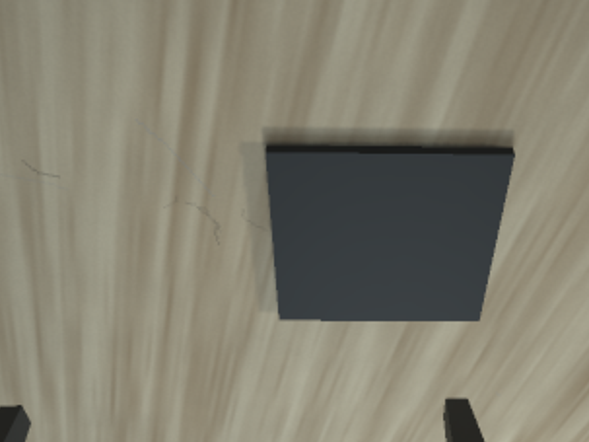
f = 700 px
Input: Tell me: point (403, 30) or point (370, 201), which is nearer the camera? Reply in plain English.
Output: Of the two, point (403, 30) and point (370, 201), the one nearest the camera is point (403, 30).
Input: Tell me: point (105, 337) or point (418, 8), which is nearer the camera? Reply in plain English.
Output: Of the two, point (105, 337) and point (418, 8), the one nearest the camera is point (418, 8).
Input: Tell me: the tile at pixel (385, 230) or point (280, 41), which is nearer the camera? Reply in plain English.
Output: Of the two, the tile at pixel (385, 230) and point (280, 41), the one nearest the camera is point (280, 41).
Input: Need depth of point (32, 123) from the camera. Reply in plain English.
Output: In this image, the depth of point (32, 123) is roughly 17.0 centimetres.
Input: Estimate the camera's range to point (243, 123). Reply in plain English.
Output: Measured from the camera, point (243, 123) is 16.6 centimetres away.
Input: Point (280, 41) to the tile at pixel (385, 230), how far? Reply in plain English.
Output: The 3D distance between point (280, 41) and the tile at pixel (385, 230) comes to 5.6 centimetres.
